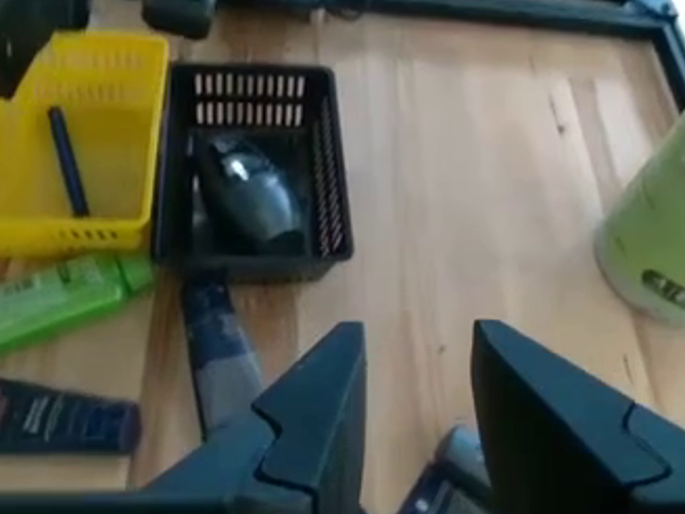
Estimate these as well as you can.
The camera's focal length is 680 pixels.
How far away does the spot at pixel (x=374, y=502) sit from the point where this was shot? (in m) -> 0.367 meters.
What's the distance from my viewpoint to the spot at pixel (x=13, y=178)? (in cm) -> 43.8 centimeters.
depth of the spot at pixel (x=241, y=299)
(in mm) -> 419 millimeters.
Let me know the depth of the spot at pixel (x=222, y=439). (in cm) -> 6.7 centimeters.
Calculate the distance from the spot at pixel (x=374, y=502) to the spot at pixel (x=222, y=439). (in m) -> 0.322 meters.
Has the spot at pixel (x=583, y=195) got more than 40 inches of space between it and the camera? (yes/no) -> No.
